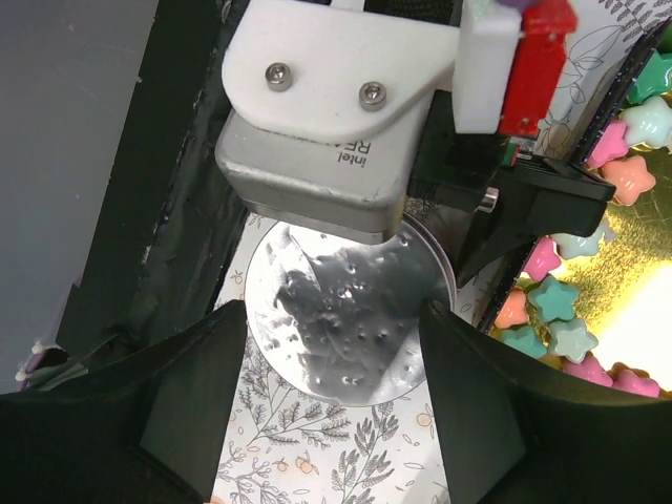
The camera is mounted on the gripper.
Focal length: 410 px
Query: how far ahead along the gripper direction is the round silver lid at [334, 301]
I need it in cm. Round it. Answer in JSON.
Result: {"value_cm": 1}
